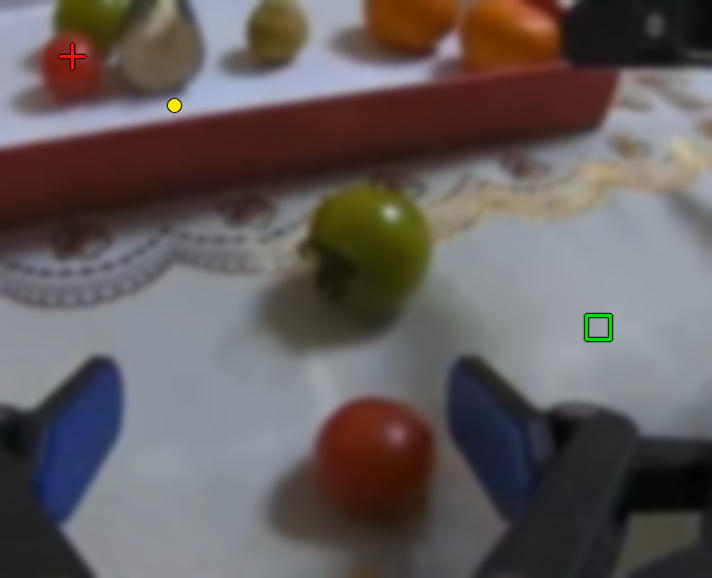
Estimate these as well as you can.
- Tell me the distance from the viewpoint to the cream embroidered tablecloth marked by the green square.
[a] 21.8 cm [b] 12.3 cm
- [a] 21.8 cm
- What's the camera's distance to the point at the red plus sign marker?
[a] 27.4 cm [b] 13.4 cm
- [a] 27.4 cm
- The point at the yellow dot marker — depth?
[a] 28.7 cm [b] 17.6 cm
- [a] 28.7 cm
